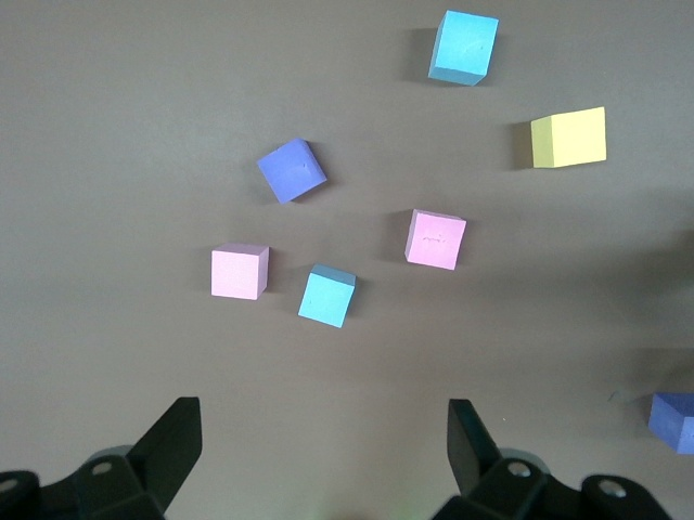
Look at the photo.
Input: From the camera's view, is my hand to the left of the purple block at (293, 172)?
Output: no
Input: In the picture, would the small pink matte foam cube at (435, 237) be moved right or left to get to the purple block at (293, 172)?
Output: left
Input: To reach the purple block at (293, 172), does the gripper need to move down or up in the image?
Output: up
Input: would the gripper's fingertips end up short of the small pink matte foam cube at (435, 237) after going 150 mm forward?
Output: yes
